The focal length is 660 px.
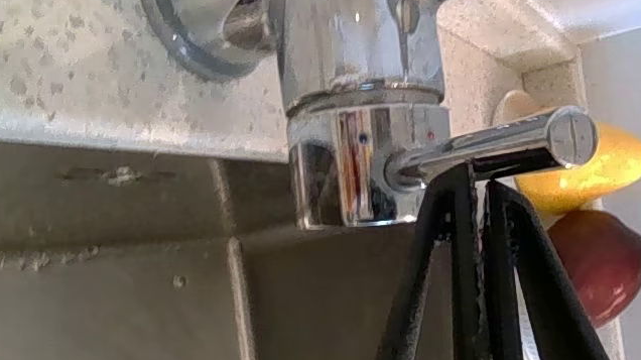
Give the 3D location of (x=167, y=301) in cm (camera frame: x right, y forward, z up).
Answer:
(-10.9, 49.6, -9.0)

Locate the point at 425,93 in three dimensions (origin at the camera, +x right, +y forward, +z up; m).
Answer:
(0.034, 0.208, 0.027)

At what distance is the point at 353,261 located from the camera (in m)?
0.506

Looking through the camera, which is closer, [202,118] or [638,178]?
[202,118]

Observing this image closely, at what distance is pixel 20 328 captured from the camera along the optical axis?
40.4 cm

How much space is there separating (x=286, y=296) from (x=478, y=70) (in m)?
0.233

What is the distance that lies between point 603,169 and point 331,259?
21.5cm

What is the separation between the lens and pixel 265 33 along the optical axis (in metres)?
0.240

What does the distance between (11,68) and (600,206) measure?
410mm

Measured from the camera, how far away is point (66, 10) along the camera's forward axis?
0.717 ft

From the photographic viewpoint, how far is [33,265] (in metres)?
0.420

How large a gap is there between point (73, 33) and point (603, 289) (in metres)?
0.358

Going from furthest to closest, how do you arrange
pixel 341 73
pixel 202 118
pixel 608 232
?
pixel 608 232
pixel 202 118
pixel 341 73

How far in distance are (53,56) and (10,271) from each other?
241 mm

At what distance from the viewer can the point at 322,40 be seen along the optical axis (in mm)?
212

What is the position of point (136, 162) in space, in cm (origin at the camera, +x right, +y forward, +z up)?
(-6.6, 25.4, 0.6)

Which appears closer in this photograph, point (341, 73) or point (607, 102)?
point (341, 73)

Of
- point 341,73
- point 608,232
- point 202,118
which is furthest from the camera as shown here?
point 608,232

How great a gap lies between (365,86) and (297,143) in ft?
0.090

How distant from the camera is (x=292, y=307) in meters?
0.533

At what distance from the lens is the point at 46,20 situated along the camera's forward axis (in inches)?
8.35

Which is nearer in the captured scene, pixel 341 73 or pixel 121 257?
pixel 341 73

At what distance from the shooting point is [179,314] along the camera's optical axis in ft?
1.653
